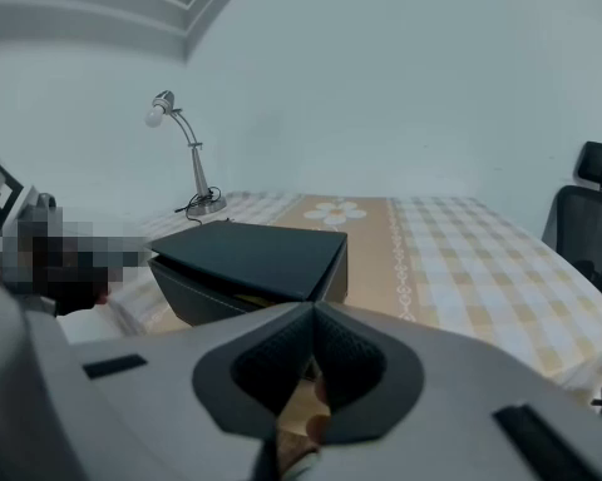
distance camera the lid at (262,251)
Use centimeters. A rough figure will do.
Approx. 17 centimeters.
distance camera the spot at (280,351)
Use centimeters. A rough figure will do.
Approx. 8 centimeters.
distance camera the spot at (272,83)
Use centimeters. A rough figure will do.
Approx. 55 centimeters.
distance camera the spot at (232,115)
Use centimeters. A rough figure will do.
Approx. 66 centimeters.
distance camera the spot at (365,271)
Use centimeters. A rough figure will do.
Approx. 29 centimeters.
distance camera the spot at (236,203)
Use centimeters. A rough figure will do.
Approx. 71 centimeters.
